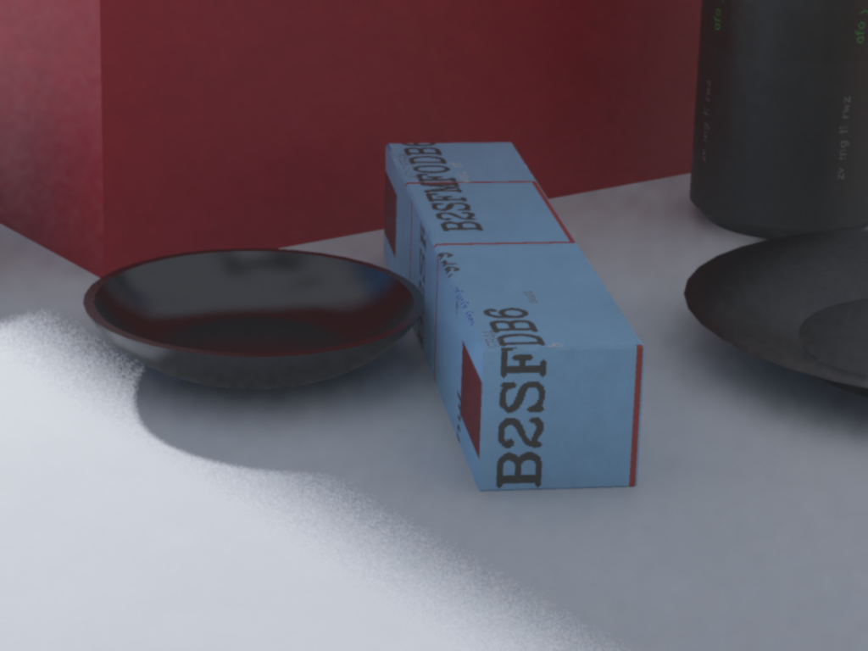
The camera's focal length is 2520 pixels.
Query: Could you tell me how far apart the bowl at (253, 314) and the spot at pixel (642, 13) really are? Roughly is fine. Spell it out.
Result: Two hundred twenty-two millimetres.
Query: Need depth of the box at (513, 321) from the camera. Roughly is fine. Spell it out.
Result: Six hundred forty-nine millimetres.
Query: Checking: how far is the bowl at (253, 314) from my camera right now? Roughly is fine. Spell it out.
Result: Seven hundred fifty-five millimetres.
Query: Please tell me the depth of the spot at pixel (642, 13) as seen from the camera. Roughly is fine. Spell it out.
Result: Eight hundred ninety-nine millimetres.
Query: Which object, the spot at pixel (408, 496) or the spot at pixel (457, 162), has more distance to the camera?
Result: The spot at pixel (457, 162).
